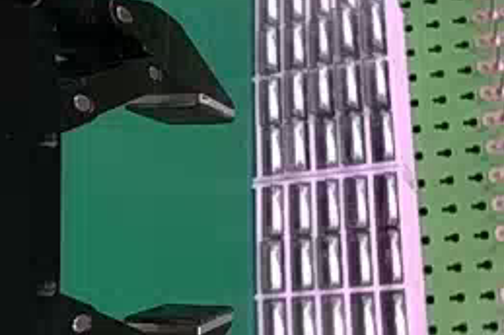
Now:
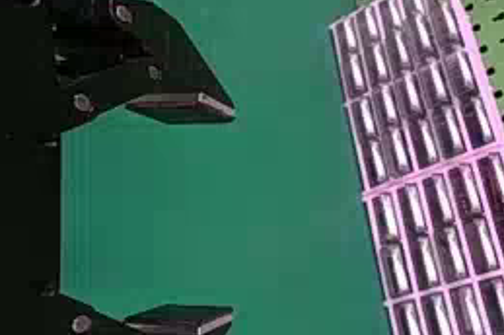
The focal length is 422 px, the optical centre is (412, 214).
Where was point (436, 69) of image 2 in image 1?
[353, 71]
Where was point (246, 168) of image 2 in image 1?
[113, 146]
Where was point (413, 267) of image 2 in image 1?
[290, 267]
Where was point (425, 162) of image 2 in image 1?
[323, 164]
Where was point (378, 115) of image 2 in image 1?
[285, 102]
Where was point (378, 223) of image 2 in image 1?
[264, 214]
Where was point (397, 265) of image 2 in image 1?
[275, 262]
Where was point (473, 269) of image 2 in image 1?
[348, 281]
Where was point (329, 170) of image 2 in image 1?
[219, 152]
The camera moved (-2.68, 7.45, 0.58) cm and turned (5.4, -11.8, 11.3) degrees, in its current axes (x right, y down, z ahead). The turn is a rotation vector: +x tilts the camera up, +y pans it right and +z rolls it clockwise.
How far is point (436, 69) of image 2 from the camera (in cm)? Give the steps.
Same point in image 1: (353, 71)
Lens distortion: small
Corrected for the turn = (353, 71) rotated by (-5.4, 11.8, -11.3) degrees = (418, 121)
Disparity in y = 121 - 69 = 52 px
Pixels from centre = 121 - 214 = -93 px
Depth = (focal length · move down - pixels from centre · move ahead) / disparity = (422 · 7.45 - (-93) · 0.58) / 52 = (3143.9 - (-53.94)) / 52 = 3197.84 / 52 = 61.5 cm
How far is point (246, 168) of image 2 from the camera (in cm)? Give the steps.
Same point in image 1: (113, 146)
Lens distortion: small
Corrected for the turn = (113, 146) rotated by (-5.4, 11.8, -11.3) degrees = (226, 236)
Disparity in y = 236 - 168 = 68 px
Pixels from centre = 236 - 214 = 22 px
Depth = (focal length · move down - pixels from centre · move ahead) / disparity = (422 · 7.45 - 22 · 0.58) / 68 = (3143.9 - 12.76) / 68 = 3131.14 / 68 = 46.0 cm
